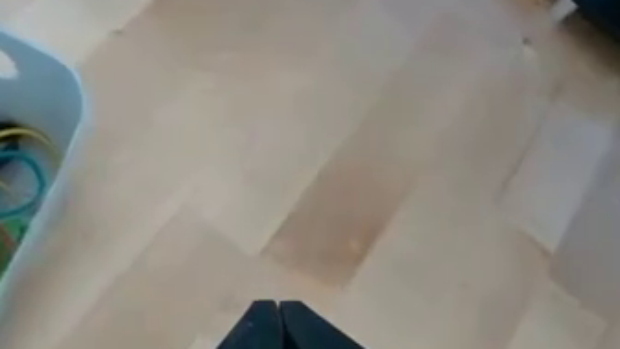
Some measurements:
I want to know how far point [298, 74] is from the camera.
Somewhere near 367 mm.
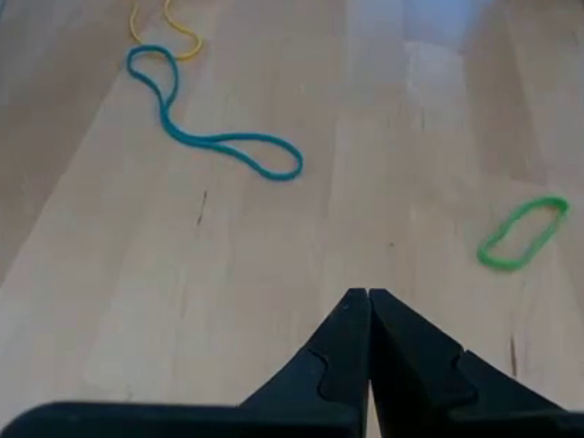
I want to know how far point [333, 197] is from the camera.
Somewhere near 260 mm.
